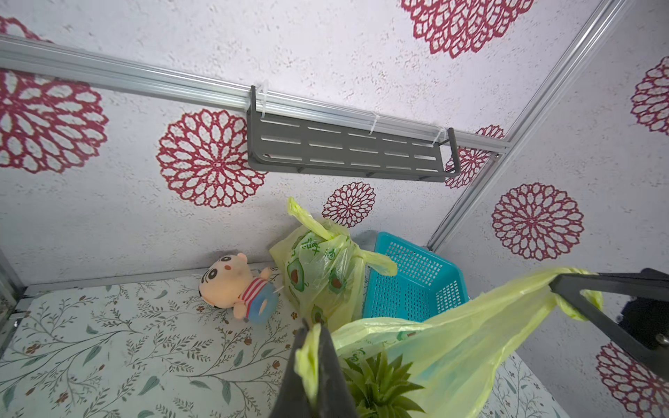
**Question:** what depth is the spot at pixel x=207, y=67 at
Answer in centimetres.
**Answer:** 33.4 centimetres.

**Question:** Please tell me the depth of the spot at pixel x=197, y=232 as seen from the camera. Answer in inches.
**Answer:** 19.8 inches.

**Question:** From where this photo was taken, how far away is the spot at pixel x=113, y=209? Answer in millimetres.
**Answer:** 404 millimetres.

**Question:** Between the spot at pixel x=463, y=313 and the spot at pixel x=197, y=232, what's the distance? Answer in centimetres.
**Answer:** 48.8 centimetres.

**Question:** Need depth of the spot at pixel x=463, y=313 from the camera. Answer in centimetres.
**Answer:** 21.9 centimetres.

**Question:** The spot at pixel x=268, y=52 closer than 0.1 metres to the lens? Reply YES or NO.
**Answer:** NO.

